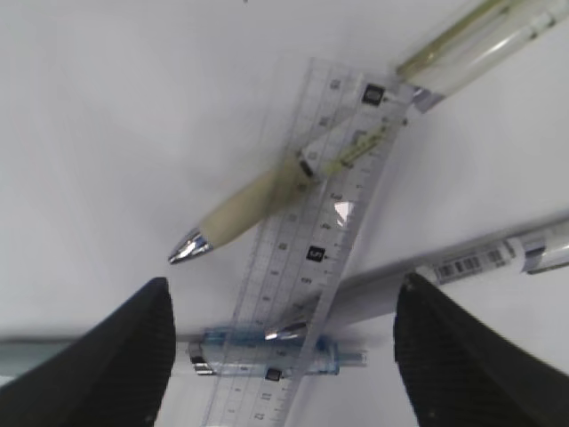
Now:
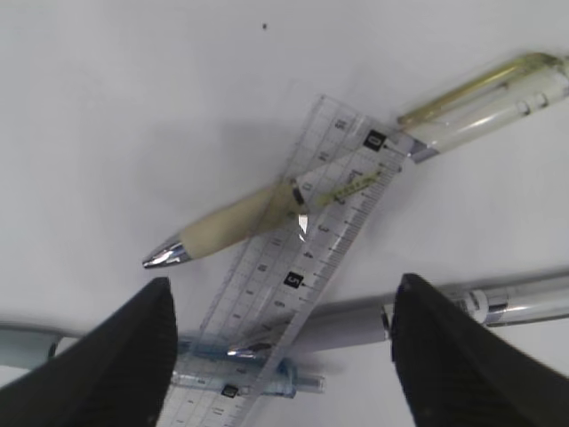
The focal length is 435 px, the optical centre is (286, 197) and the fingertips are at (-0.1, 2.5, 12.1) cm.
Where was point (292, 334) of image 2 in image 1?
[324, 309]
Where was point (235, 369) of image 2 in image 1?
[275, 352]
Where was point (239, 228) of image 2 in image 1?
[253, 209]
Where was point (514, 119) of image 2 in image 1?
[521, 45]
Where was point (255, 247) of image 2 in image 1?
[271, 227]
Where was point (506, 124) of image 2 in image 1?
[513, 52]
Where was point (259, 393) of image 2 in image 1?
[302, 374]
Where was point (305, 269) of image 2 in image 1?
[325, 241]
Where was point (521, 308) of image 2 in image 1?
[562, 249]
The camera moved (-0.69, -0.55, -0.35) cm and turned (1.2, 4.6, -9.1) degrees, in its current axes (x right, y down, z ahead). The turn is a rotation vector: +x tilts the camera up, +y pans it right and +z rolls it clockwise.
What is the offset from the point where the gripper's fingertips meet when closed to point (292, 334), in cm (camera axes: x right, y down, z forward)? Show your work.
Same point in image 1: (324, 309)
Lens distortion: small
With the camera's turn undone = (324, 309) rotated by (-1.2, -4.6, 9.1) degrees = (270, 320)
Disparity in x = 270 − 292 = -22 px
Pixels from centre = 270 − 286 = -16 px
Depth = (focal length × move right − pixels from centre × move ahead) ÷ disparity = (435 × (-0.69) − (-16) × (-0.35)) ÷ (-22) = (-300.15 − 5.6) ÷ (-22) = -305.75 ÷ (-22) = 13.9 cm
Right of the camera = (x − centre x) × depth ÷ focal length = (292 − 286) × 13.9 ÷ 435 = 0.2 cm
Down from the camera = (y − centre y) × depth ÷ focal length = (334 − 197) × 13.9 ÷ 435 = 4.4 cm
From the fingertips = (right, down, depth) − fingertips = (0.2, 4.4, 13.9) − (-0.1, 2.5, 12.1) = (0.3, 1.9, 1.8) cm
Between the fingers? no
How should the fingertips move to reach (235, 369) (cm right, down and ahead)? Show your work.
Same point in image 1: (275, 352)
Lens distortion: small
With the camera's turn undone = (275, 352) rotated by (-1.2, -4.6, 9.1) degrees = (214, 357)
Disparity in x = 214 − 235 = -21 px
Pixels from centre = 214 − 286 = -72 px
Depth = (focal length × move right − pixels from centre × move ahead) ÷ disparity = (435 × (-0.69) − (-72) × (-0.35)) ÷ (-21) = (-300.15 − 25.2) ÷ (-21) = -325.35 ÷ (-21) = 15.5 cm
Right of the camera = (x − centre x) × depth ÷ focal length = (235 − 286) × 15.5 ÷ 435 = -1.8 cm
Down from the camera = (y − centre y) × depth ÷ focal length = (369 − 197) × 15.5 ÷ 435 = 6.1 cm
From the fingertips = (right, down, depth) − fingertips = (-1.8, 6.1, 15.5) − (-0.1, 2.5, 12.1) = (-1.7, 3.6, 3.4) cm
Between the fingers? no
